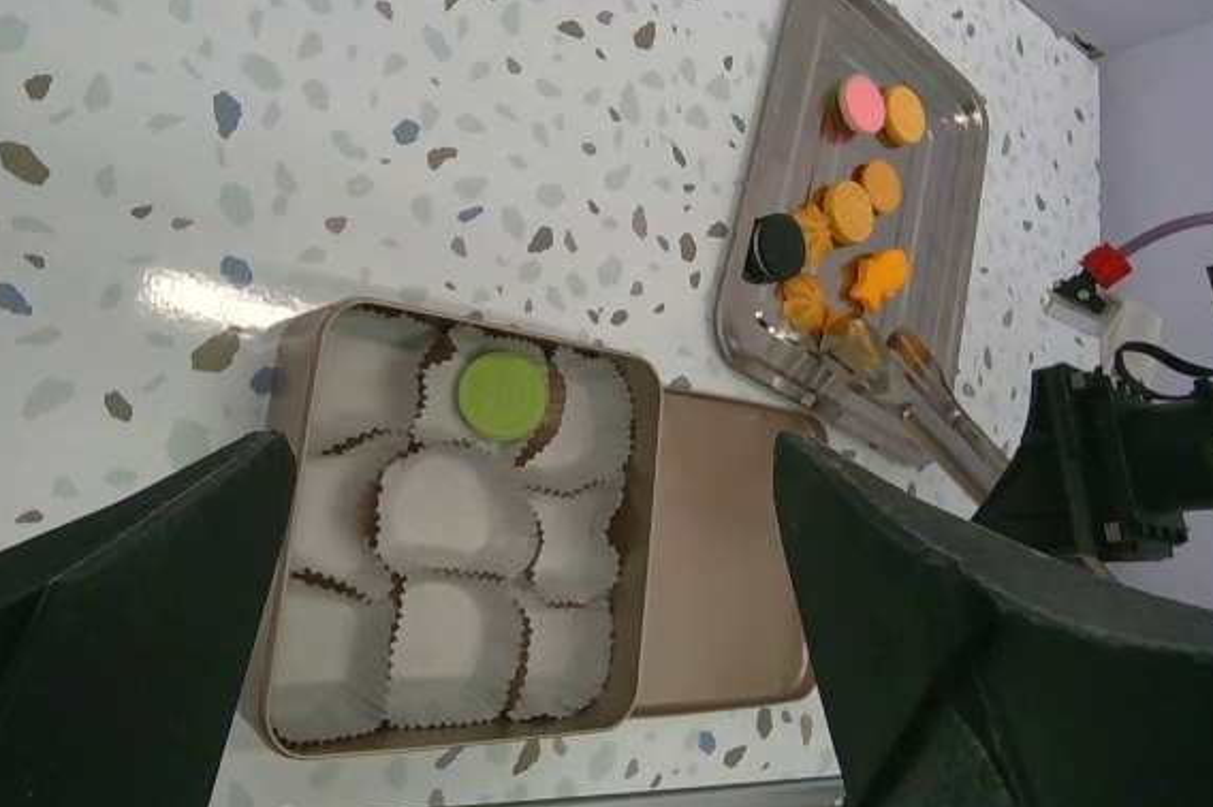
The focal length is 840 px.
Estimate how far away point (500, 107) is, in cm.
46.5
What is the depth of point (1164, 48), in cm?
90.0
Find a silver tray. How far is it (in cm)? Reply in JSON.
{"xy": [840, 33], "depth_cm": 64.8}
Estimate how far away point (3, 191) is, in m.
0.33
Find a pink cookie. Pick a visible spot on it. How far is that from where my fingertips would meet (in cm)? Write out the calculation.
Where the fingertips would meet: pixel (529, 445), depth ≈ 14.8 cm
Pink cookie: pixel (857, 97), depth ≈ 62.9 cm
Ahead = object depth − fingertip depth = 62.9 − 14.8 = 48.1 cm
Right of the fingertips ≈ 22.2 cm
Down from the fingertips ≈ -18.4 cm
Straight-line distance = √(ahead² + right² + down²) = √(48.1² + 22.2² + (-18.4)²) = 56.1 cm
